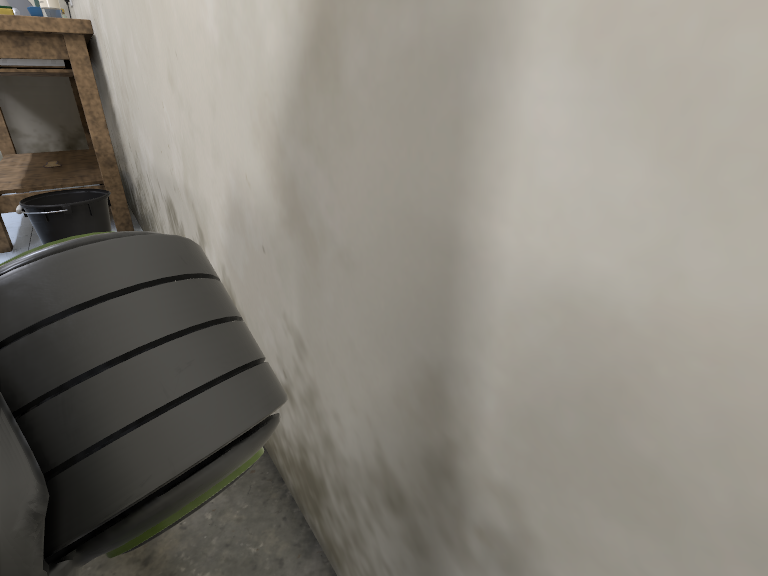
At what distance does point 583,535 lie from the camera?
216 mm

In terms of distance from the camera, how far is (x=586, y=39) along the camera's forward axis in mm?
157

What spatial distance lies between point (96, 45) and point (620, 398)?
91.44 inches

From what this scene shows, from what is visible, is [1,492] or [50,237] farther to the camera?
[50,237]

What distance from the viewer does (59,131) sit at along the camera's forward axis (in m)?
2.963

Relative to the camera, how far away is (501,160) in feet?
0.663

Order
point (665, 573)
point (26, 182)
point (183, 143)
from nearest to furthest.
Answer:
1. point (665, 573)
2. point (183, 143)
3. point (26, 182)

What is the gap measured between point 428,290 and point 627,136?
14.5 centimetres

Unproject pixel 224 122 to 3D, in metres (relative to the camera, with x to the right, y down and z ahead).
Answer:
(-0.204, -0.211, 0.554)

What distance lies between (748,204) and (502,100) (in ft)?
0.339

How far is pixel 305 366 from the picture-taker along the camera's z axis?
1.706 feet

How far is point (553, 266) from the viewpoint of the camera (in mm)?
192

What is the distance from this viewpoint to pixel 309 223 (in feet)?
1.333

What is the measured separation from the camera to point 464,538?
1.022 feet

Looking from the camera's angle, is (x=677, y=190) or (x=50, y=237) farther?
(x=50, y=237)

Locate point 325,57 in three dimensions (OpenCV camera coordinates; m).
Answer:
(-0.042, -0.165, 0.311)

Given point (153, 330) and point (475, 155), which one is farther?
point (475, 155)

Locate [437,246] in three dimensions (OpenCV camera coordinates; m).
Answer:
(0.032, -0.025, 0.257)

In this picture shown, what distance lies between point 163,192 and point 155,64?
0.417m

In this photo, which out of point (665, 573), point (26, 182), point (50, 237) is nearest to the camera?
point (665, 573)

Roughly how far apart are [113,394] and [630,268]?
182 mm

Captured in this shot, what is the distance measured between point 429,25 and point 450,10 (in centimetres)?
1.6

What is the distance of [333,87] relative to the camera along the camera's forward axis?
31.1cm
